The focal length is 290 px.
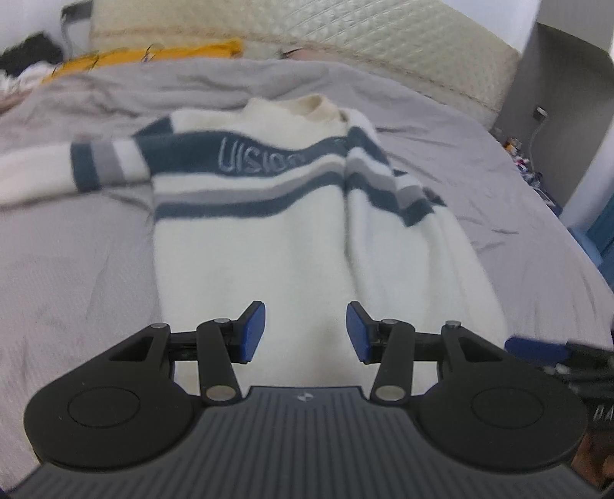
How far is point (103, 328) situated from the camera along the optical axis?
0.21 meters

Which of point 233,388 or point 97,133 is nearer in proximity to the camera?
point 233,388

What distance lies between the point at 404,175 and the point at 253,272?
33.5 centimetres

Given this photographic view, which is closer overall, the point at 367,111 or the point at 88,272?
the point at 88,272

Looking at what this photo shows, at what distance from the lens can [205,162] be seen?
15.34 inches

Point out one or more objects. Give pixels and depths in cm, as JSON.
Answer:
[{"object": "bed", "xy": [77, 268], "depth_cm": 24.5}, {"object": "headboard", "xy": [383, 42], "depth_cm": 87.8}]

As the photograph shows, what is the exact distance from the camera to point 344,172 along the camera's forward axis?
40.3cm

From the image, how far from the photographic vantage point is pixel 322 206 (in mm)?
343

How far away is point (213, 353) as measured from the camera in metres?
0.08

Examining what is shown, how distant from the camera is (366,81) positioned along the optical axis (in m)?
0.72

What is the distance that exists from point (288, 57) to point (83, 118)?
70.5 centimetres

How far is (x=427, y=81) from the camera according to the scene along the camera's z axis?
99.3 centimetres

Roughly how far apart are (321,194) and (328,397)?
308mm

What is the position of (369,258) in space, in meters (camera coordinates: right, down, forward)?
(0.069, 0.016, 0.310)

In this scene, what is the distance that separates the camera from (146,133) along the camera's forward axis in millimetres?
411

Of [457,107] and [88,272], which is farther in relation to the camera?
[457,107]

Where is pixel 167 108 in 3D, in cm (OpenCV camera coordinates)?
(-32.5, -31.4, 56.4)
